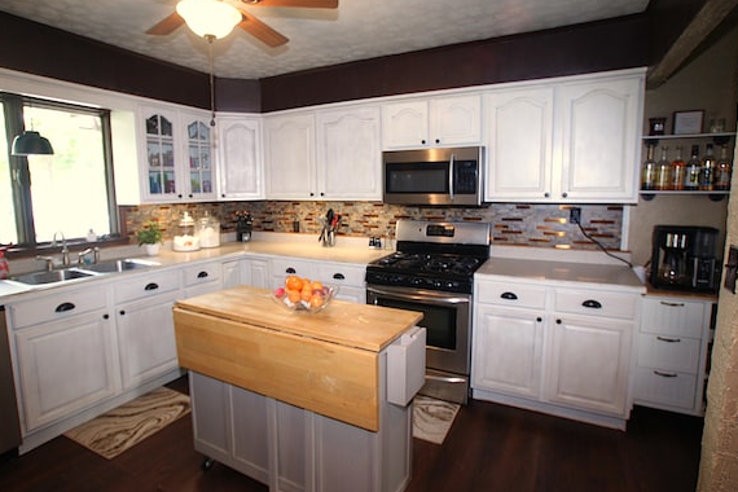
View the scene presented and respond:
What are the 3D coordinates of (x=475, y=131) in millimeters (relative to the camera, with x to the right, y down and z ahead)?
(807, -868, 3190)

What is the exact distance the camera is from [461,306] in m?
2.89

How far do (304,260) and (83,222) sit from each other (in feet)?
5.91

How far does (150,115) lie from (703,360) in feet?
14.1

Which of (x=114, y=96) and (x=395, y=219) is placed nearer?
(x=114, y=96)

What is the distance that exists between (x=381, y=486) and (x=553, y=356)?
1.53 m

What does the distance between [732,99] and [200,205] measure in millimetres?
4343

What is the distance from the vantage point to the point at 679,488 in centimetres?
213

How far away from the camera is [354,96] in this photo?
367cm

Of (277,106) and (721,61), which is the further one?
(277,106)

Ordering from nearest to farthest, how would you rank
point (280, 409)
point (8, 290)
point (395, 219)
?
point (280, 409)
point (8, 290)
point (395, 219)

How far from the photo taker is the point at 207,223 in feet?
13.1

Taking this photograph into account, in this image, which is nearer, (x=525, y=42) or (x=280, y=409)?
(x=280, y=409)

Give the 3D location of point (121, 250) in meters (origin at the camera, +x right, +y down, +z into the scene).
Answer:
(-2.08, 0.04, 3.45)

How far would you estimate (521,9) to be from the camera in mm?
2638

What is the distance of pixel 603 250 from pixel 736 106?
1161mm

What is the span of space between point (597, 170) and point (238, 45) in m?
2.77

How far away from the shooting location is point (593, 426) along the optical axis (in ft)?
8.83

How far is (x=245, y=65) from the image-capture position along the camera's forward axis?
367 centimetres

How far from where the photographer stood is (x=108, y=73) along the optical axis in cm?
312

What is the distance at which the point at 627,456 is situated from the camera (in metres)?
2.39

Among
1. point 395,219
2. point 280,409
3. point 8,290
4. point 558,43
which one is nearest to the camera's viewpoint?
point 280,409

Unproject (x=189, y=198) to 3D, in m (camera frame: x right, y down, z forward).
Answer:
(-1.65, -0.43, 3.80)
